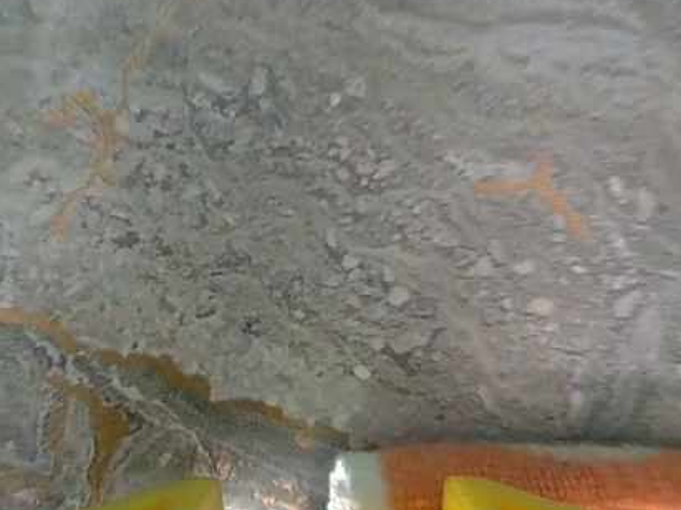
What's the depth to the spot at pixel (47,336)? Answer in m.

Roughly 0.092 m.

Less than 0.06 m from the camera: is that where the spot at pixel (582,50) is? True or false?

False.

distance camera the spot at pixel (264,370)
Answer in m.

Estimated at 0.099 m.

